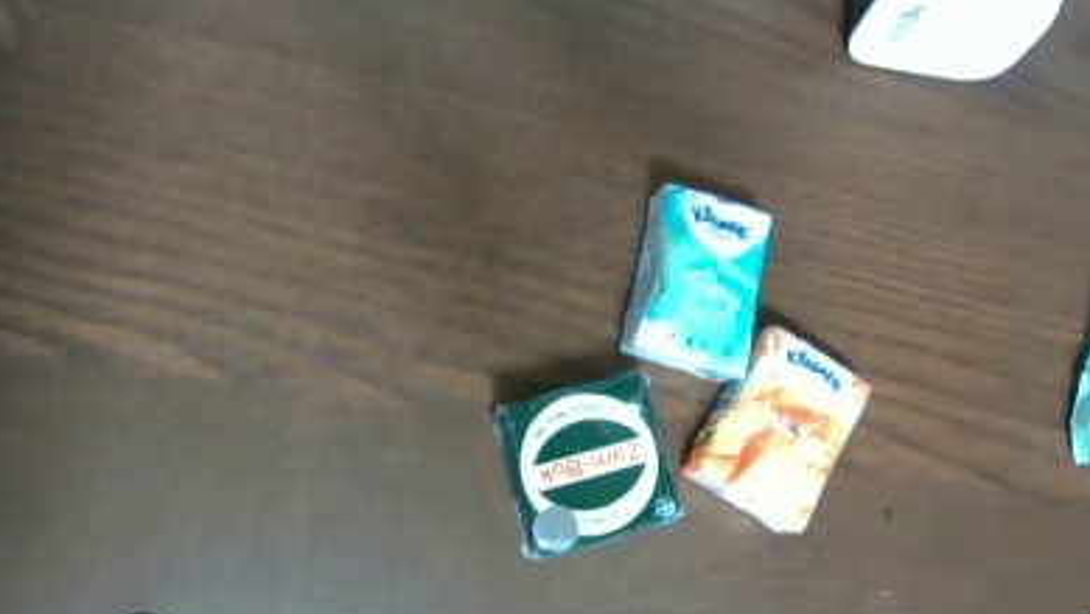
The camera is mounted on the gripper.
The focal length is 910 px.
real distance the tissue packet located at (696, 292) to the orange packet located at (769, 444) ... 6.9 cm
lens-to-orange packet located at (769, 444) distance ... 37.3 cm
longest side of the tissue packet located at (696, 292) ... 7.6 cm
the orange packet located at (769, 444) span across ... 5.3 cm
